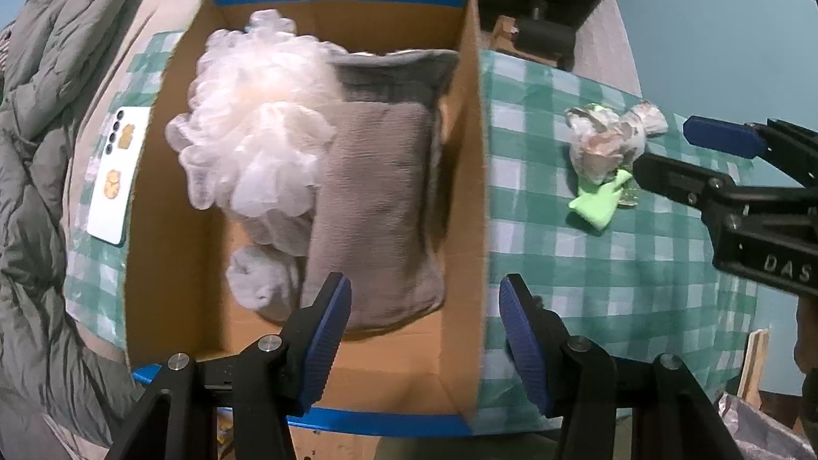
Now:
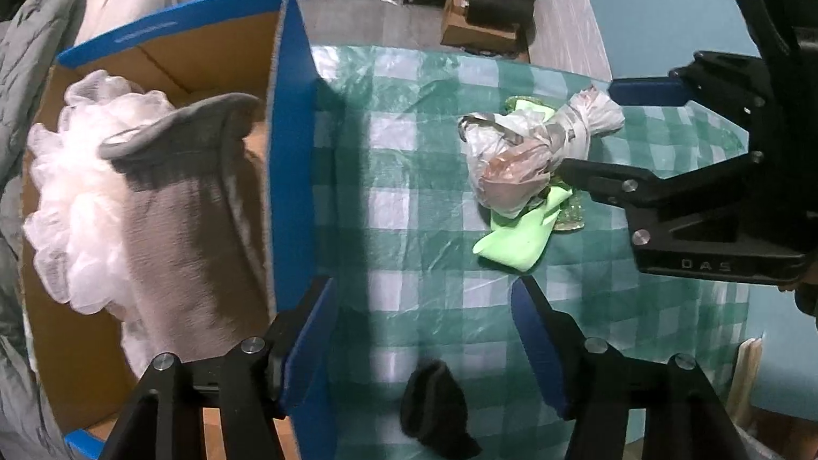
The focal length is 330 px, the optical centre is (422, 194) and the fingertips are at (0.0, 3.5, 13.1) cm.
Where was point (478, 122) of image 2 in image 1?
[578, 114]
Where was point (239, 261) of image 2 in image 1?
[422, 179]
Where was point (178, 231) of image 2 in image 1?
[407, 137]
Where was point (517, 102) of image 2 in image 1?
[595, 106]
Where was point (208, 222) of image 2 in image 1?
[423, 139]
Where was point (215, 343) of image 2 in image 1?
[386, 251]
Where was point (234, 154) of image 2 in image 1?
[438, 99]
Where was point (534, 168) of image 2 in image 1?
[614, 149]
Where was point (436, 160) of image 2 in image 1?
[538, 142]
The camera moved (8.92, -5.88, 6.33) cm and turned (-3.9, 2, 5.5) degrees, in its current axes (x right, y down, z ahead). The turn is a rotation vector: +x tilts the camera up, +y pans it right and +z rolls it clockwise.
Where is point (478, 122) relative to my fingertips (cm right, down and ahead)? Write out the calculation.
In image 1: (578, 114)
Lens distortion: too large to triangulate
Depth ≈ 20.9 cm
Right of the camera = (x - centre x) × depth / focal length = (478 - 422) × 20.9 / 330 = 3.5 cm
Down from the camera = (y - centre y) × depth / focal length = (122 - 194) × 20.9 / 330 = -4.6 cm
Offset = (right, down, depth) - fingertips = (3.5, -4.6, 20.9) - (0.0, 3.5, 13.1) = (3.5, -8.1, 7.8) cm
Between the fingers? no
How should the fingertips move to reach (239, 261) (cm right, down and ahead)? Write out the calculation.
In image 1: (422, 179)
Lens distortion: too large to triangulate
Depth ≈ 15.0 cm
Right of the camera ≈ -9.6 cm
Down from the camera ≈ 3.5 cm
Offset = (right, down, depth) - fingertips = (-9.6, 3.5, 15.0) - (0.0, 3.5, 13.1) = (-9.6, 0.0, 1.9) cm
Between the fingers? no
